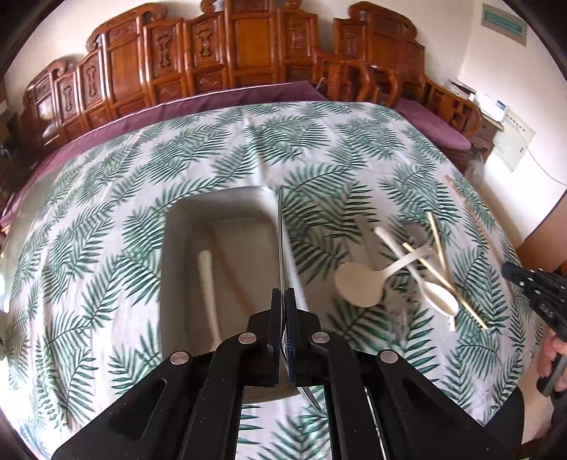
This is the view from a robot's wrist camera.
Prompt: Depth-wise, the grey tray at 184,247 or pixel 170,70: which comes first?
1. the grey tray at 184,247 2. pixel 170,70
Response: 1

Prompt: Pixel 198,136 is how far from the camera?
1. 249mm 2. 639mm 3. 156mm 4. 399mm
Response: 4

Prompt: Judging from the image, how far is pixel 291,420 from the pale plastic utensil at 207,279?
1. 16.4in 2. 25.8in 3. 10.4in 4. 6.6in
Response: 4

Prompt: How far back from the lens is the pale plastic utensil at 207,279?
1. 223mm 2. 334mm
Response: 1

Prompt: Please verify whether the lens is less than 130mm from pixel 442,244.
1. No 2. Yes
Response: 1

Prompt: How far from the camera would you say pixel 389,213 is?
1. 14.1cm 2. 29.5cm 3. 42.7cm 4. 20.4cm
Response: 2

